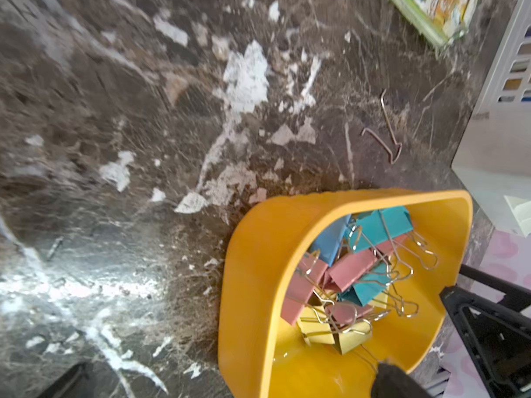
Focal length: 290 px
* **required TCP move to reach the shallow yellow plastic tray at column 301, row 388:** right by 0.06 m / down by 0.14 m / forward by 0.09 m
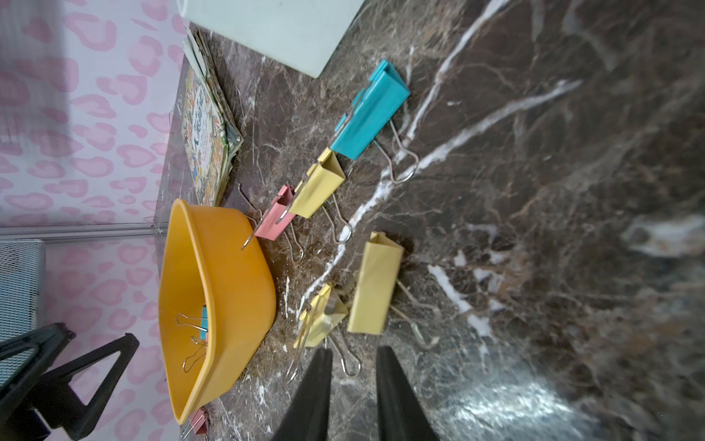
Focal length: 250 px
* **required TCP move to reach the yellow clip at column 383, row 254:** right by 0.02 m / up by 0.01 m / forward by 0.05 m
